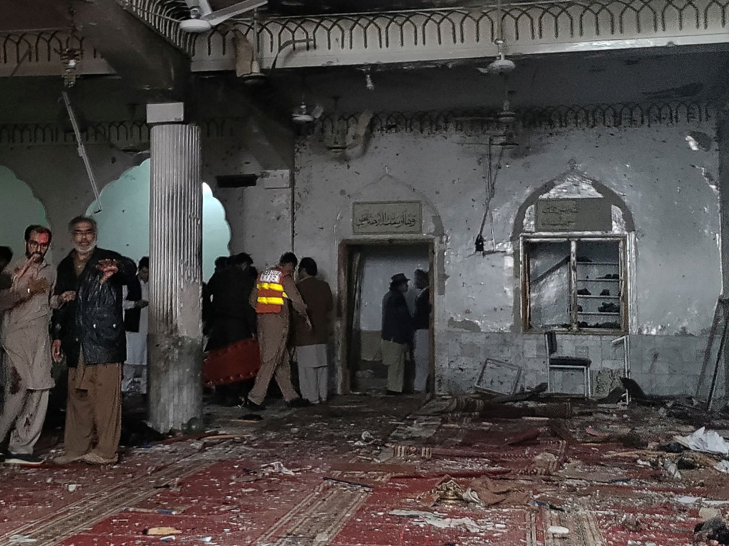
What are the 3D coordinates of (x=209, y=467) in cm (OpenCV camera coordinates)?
(-96, 121, 479)

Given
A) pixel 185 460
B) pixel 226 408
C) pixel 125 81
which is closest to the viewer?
pixel 185 460

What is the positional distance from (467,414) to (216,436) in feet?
7.84

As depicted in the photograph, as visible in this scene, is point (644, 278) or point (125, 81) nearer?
point (125, 81)

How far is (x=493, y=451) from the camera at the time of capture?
5236mm

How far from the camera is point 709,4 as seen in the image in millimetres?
5843

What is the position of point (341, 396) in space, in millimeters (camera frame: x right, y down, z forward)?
(-264, 1386, 8677)

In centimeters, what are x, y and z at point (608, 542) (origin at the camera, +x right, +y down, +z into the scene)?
(103, 113, 326)

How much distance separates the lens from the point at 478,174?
876 centimetres

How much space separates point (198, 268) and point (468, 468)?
8.97ft

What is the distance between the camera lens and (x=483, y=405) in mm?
7224

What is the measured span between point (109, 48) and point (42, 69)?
112 cm

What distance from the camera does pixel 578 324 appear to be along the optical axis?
8.63 m

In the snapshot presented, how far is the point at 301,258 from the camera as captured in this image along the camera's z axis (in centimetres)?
883

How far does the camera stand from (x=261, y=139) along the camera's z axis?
876cm

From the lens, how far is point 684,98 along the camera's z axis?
325 inches

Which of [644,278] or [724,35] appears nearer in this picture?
[724,35]

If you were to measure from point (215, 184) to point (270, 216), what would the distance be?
2.64 feet

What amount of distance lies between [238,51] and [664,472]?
439 centimetres

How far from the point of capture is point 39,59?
6200 millimetres

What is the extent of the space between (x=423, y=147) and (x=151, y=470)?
5337mm

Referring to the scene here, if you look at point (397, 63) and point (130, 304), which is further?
point (130, 304)

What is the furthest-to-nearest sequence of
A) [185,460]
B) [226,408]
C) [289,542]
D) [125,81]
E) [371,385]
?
[371,385], [226,408], [125,81], [185,460], [289,542]
